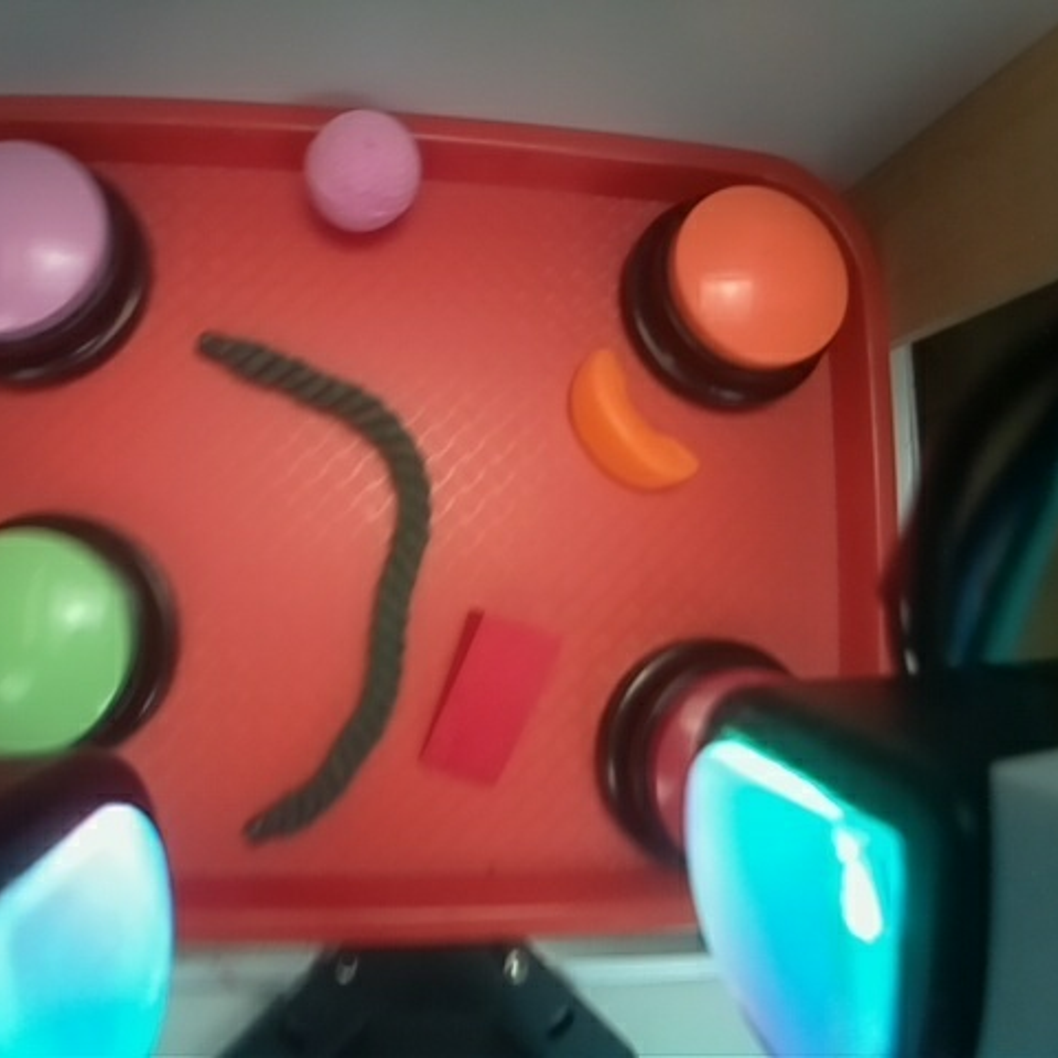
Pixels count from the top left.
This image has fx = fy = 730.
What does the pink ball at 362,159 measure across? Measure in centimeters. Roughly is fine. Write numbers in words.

Four centimetres

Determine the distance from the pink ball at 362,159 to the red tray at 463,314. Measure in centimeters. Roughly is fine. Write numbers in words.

Seven centimetres

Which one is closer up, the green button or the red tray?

The green button

